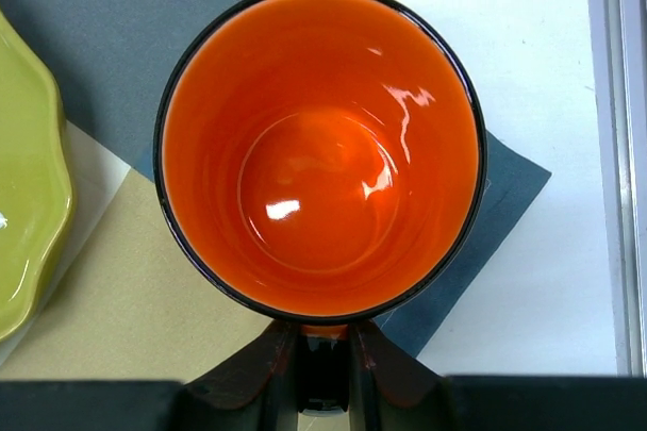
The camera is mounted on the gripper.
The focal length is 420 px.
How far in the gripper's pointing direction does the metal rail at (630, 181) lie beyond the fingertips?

3.2 in

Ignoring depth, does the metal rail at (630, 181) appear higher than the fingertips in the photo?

yes

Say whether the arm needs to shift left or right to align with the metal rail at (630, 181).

right

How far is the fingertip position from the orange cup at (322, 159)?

2.6 in

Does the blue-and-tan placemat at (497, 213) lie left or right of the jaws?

right

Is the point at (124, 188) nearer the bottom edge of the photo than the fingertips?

no

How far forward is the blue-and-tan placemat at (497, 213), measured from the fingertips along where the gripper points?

2.3 in

